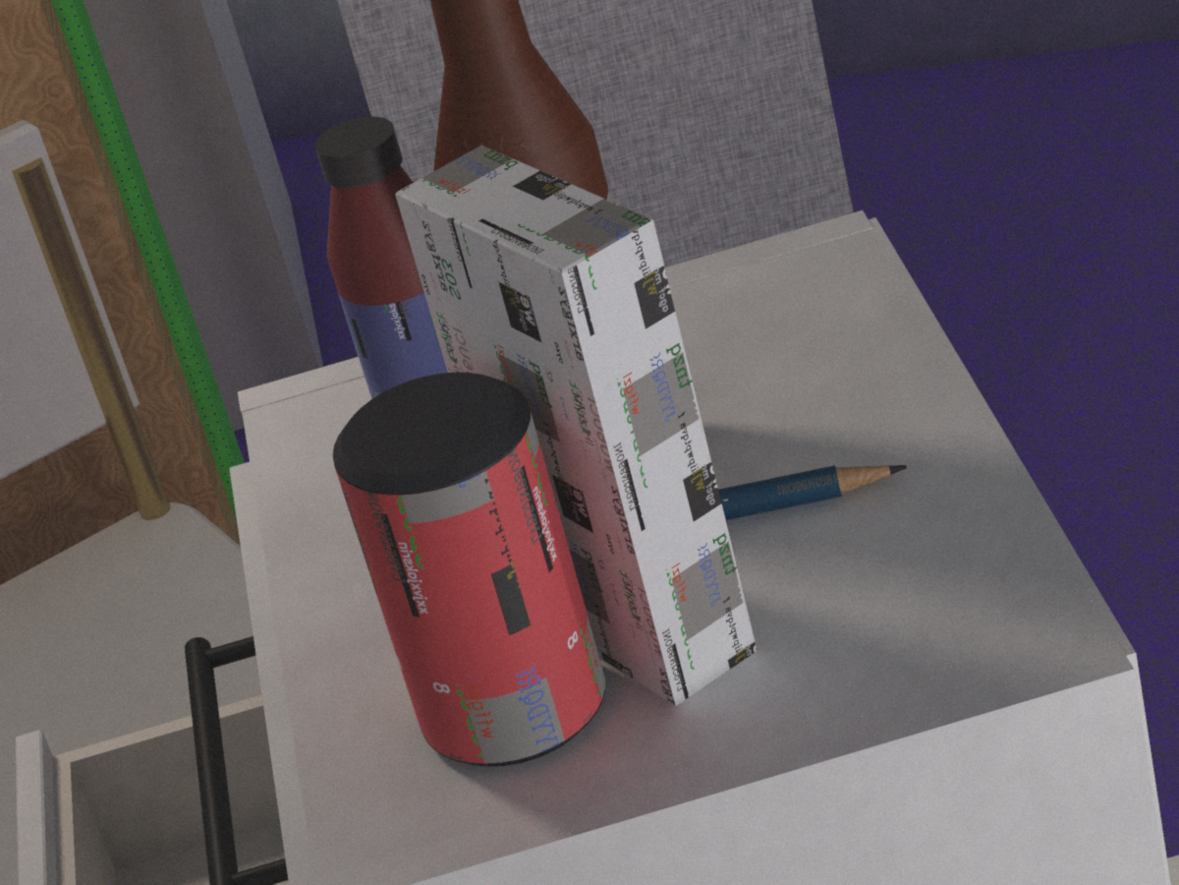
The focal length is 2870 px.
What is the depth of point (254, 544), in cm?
115.4
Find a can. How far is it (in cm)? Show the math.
Pixel: (471, 567)
Endpoints: (415, 380), (524, 762)
Apparent span = sqrt((524 - 415)^2 + (762 - 380)^2) = 397 px
Real span: about 13.3 cm
Depth = focal length * real span / apparent span = 2870 * 13.3 / 397 = 96.1 cm
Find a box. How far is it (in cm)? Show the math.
Pixel: (593, 399)
Endpoints: (509, 158), (670, 702)
Apparent span = sqrt((670 - 509)^2 + (702 - 158)^2) = 567 px
Real span: about 19.2 cm
Depth = focal length * real span / apparent span = 2870 * 19.2 / 567 = 97.2 cm
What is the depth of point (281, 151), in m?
4.211
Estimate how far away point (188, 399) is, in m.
2.763
